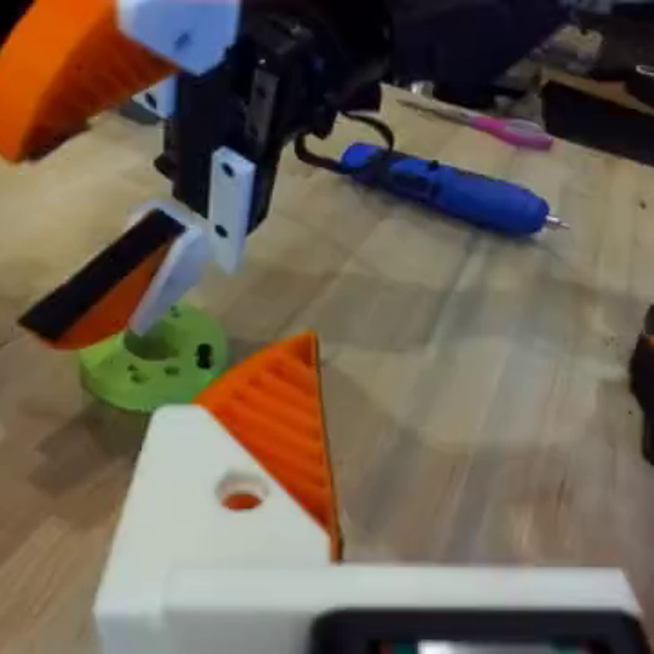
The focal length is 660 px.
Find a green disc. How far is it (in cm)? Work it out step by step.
Pixel: (146, 371)
Edge pixels: (95, 395), (223, 334)
Apparent size = √((223 - 95)² + (395 - 334)²) = 142 px
Physical size ≈ 8.3 cm
Depth = focal length · physical size / apparent size = 660 · 8.3 / 142 = 38.6 cm
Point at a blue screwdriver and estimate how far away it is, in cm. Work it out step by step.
Pixel: (482, 200)
Edge pixels: (342, 161), (568, 226)
Apparent size = √((568 - 342)² + (226 - 161)²) = 235 px
Physical size ≈ 23.5 cm
Depth = focal length · physical size / apparent size = 660 · 23.5 / 235 = 66.0 cm
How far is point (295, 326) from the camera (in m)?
0.463
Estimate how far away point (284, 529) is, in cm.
10.3
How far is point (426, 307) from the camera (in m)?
0.511
